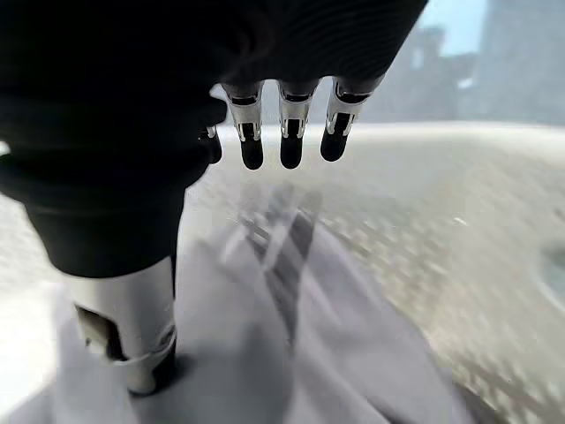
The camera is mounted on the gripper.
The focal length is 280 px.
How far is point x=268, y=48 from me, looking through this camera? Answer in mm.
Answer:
The camera is 54 millimeters from point x=268, y=48.
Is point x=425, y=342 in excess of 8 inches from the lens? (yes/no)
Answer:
no
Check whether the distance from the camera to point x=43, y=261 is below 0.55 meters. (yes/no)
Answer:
yes
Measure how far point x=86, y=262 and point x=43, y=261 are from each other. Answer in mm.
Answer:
Somewhere around 218 millimeters.
